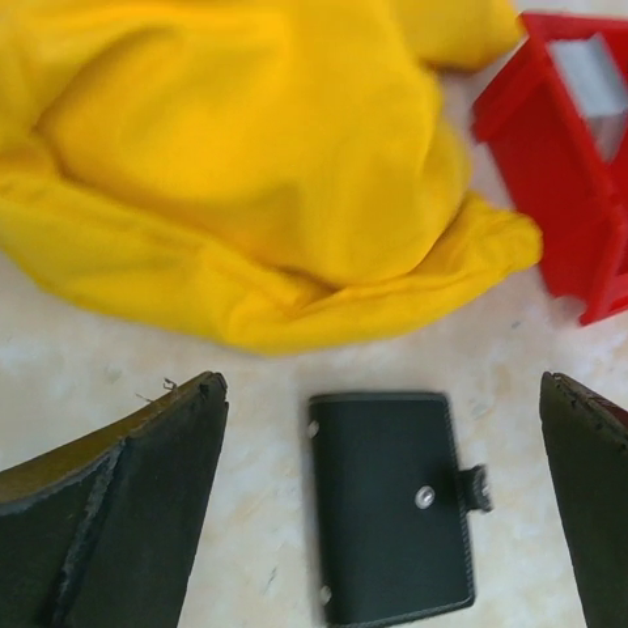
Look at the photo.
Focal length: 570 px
To push the red bin at 615,236 off the nearer of the photo's left and right edges, which side of it do I poke, left or right? left
Cutting the print down the middle and keeping only the right piece, would you still have most of the red bin at 615,236? yes
